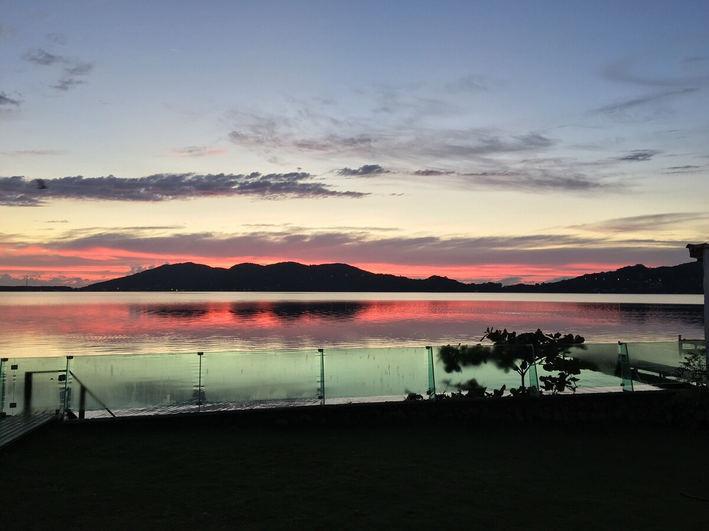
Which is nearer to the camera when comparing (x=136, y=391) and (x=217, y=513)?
(x=217, y=513)

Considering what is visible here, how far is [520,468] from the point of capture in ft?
34.0

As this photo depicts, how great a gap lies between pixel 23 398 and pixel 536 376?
39.1 ft

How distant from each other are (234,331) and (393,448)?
58776 mm

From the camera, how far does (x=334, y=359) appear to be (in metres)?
14.3

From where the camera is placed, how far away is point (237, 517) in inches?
308

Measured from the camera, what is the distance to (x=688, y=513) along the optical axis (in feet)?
27.0

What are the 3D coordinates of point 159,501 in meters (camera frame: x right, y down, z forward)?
(-2.77, 3.36, 8.36)

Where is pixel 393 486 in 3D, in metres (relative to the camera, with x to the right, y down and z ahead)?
(0.62, 3.46, 9.22)

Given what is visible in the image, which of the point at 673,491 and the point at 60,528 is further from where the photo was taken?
the point at 673,491

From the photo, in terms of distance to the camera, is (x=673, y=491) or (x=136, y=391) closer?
(x=673, y=491)

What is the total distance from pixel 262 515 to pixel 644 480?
6.38 m

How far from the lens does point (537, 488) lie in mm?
9242

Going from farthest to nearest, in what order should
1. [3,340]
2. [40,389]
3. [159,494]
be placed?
[3,340]
[40,389]
[159,494]

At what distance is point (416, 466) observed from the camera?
10.4 metres

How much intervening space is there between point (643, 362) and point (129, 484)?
500 inches

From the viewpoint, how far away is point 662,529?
7609 millimetres

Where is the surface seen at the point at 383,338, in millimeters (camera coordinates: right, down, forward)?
(2877, 7385, 59125)

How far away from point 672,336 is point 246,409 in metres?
62.0

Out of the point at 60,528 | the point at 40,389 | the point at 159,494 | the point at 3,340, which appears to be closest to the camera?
the point at 60,528

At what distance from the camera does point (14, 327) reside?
7275 cm

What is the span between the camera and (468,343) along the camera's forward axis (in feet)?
176

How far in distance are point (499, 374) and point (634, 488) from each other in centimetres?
568
